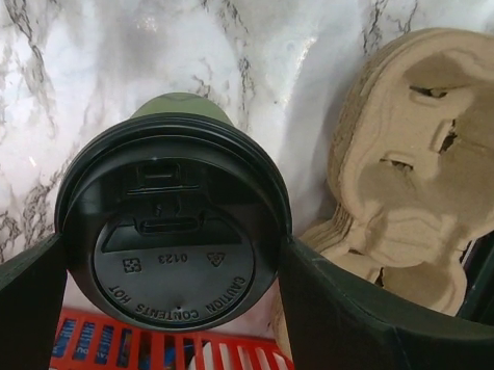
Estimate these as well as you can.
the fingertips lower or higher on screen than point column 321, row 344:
higher
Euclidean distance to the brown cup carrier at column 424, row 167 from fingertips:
7.3 inches
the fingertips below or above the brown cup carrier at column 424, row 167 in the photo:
below
